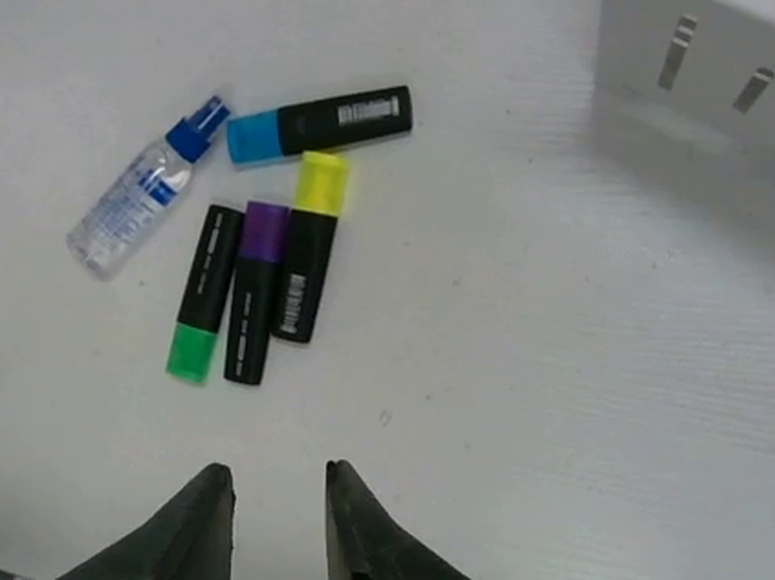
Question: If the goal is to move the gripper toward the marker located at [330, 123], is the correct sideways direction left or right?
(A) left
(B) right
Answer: B

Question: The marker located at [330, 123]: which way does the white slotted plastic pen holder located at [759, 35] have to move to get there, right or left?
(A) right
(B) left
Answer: B

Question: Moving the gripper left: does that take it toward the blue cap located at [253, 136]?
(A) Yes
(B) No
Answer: A

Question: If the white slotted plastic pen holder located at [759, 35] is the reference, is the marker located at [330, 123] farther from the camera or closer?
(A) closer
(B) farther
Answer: B

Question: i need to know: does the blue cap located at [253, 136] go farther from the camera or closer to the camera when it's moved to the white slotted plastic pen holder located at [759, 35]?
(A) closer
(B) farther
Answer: A

